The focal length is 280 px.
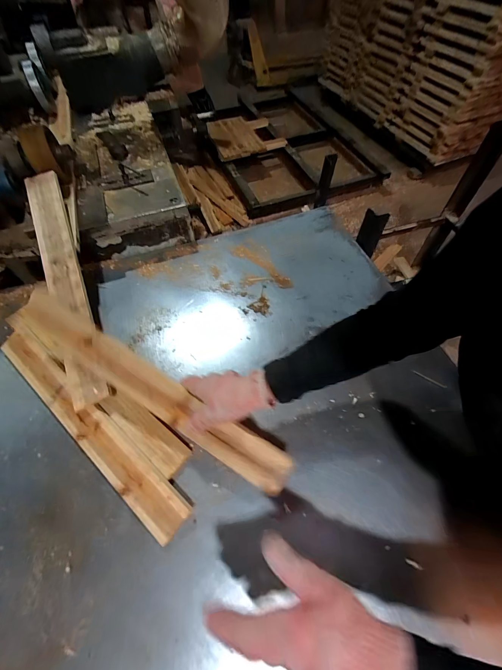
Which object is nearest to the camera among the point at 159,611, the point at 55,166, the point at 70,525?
the point at 159,611

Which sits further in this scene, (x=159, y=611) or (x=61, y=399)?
(x=61, y=399)

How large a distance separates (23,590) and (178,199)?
2.462 ft

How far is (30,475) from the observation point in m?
0.452

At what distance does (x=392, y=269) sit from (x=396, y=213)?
695 millimetres

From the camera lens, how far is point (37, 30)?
91.6 centimetres

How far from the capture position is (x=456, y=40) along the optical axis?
1.510m

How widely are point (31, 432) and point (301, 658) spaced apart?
0.507 metres

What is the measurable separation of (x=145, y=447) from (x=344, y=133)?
2805 mm

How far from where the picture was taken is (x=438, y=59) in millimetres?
1630

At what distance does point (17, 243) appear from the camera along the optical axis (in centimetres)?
63.7

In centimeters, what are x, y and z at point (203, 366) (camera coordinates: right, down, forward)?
(-9.2, 6.1, 54.3)

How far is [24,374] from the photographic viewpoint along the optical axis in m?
0.534

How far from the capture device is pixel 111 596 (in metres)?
0.382

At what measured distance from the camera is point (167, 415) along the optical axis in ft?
1.415

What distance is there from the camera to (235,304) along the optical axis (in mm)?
623

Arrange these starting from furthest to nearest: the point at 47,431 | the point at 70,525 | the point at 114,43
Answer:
the point at 114,43 > the point at 47,431 > the point at 70,525

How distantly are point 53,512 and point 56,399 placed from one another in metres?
0.176

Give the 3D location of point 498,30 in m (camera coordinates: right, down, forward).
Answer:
(1.142, -1.402, 1.286)

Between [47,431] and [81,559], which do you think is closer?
[81,559]

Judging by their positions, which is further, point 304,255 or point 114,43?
point 114,43

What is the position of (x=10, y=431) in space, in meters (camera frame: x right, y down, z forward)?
(-0.425, 0.171, 0.493)

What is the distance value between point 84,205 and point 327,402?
683 mm
